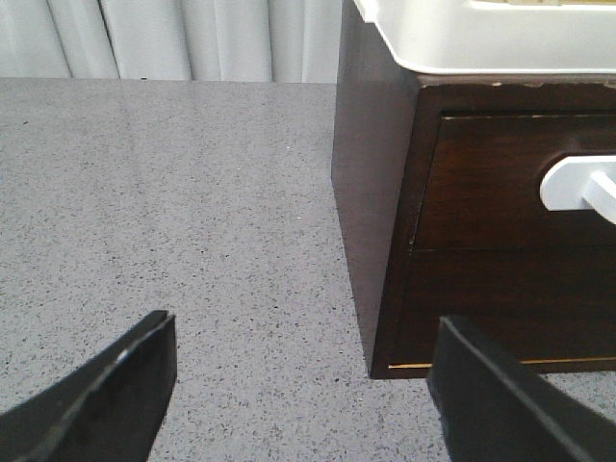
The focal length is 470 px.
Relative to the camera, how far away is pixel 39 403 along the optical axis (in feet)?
0.241

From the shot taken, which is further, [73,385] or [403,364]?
[403,364]

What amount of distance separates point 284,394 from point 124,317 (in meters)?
0.137

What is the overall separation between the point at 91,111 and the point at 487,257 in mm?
551

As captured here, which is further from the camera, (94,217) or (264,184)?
(264,184)

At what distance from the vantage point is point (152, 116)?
615 millimetres

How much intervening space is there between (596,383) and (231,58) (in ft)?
1.929

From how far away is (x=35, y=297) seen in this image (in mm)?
370

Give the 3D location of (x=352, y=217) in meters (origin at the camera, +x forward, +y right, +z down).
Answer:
(0.368, 0.034, 0.004)

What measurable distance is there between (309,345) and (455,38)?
228mm

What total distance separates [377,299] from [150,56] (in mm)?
559

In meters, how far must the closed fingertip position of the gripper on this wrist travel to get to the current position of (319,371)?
0.220

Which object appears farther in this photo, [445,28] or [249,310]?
[249,310]

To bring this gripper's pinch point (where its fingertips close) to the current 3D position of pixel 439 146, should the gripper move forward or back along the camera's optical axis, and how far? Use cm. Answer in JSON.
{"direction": "forward", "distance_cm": 9.6}

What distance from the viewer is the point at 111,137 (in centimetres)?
57.3

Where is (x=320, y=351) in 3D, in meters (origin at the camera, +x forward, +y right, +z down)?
(0.335, 0.008, 0.098)

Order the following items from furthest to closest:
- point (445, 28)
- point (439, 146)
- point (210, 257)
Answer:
point (210, 257) > point (439, 146) > point (445, 28)

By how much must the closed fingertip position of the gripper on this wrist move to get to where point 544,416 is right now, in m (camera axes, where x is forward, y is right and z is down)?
(-0.044, 0.036, -0.002)

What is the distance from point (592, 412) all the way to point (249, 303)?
31.0 centimetres

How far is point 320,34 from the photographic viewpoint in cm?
67.3

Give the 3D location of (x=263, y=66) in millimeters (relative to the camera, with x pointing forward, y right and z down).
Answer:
(703, -67, -214)

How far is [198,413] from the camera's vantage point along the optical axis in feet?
0.978

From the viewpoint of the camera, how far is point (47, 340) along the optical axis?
0.340 meters

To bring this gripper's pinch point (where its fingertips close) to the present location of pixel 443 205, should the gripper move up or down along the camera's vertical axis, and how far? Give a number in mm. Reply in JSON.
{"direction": "up", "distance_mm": 36}

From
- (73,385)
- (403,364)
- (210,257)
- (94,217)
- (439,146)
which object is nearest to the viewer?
(73,385)

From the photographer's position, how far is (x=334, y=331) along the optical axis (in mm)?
349

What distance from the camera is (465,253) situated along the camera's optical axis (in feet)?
0.830
